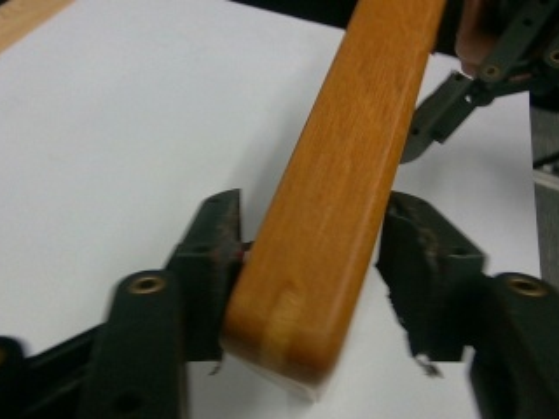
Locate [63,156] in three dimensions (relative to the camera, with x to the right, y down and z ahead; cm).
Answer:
(-16.9, -4.2, 29.5)

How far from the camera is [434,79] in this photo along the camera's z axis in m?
0.396

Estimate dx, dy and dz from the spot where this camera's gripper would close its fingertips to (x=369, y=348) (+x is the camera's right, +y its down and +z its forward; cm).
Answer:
(4.6, 7.7, 11.7)

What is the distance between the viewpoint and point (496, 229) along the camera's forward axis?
29.1 centimetres

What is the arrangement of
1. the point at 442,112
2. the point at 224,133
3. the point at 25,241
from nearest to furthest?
the point at 442,112 → the point at 25,241 → the point at 224,133

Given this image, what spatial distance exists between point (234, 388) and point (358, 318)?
0.284 ft

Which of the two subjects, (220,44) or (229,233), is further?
(220,44)

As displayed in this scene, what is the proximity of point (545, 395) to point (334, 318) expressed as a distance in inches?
1.35

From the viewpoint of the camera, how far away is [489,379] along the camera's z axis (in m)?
0.068

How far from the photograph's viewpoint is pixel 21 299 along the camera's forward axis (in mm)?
228

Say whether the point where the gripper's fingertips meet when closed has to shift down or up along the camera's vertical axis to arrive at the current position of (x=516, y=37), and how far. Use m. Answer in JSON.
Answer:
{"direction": "up", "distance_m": 0.078}

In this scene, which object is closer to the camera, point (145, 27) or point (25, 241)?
point (25, 241)

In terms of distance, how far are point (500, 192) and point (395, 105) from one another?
269 millimetres

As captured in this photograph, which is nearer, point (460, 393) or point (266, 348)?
point (266, 348)

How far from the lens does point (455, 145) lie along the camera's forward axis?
1.121 ft

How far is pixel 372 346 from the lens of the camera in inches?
9.09

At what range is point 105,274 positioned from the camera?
242 millimetres

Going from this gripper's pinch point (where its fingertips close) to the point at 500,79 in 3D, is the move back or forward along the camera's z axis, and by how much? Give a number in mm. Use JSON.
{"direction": "forward", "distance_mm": 45}

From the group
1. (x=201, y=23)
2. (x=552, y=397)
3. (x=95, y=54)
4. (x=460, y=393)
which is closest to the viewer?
(x=552, y=397)

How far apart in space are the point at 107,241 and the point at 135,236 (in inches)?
0.72

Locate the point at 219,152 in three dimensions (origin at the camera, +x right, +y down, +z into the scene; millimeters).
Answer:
(-50, -47, 312)

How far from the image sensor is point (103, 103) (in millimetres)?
334

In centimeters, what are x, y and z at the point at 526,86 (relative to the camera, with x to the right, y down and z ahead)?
(10.7, -5.4, 16.4)

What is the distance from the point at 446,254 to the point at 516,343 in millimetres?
20

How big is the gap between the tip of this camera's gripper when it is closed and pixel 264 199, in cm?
17.7

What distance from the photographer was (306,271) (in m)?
0.077

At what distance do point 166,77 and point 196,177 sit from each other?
0.128 metres
